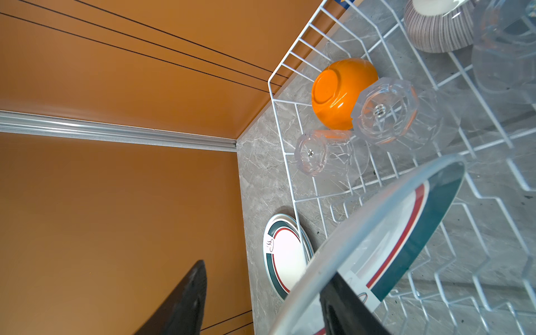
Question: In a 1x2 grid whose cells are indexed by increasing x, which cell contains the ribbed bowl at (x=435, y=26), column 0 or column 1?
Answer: column 1

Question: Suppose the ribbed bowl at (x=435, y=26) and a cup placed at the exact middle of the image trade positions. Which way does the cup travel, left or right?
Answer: right

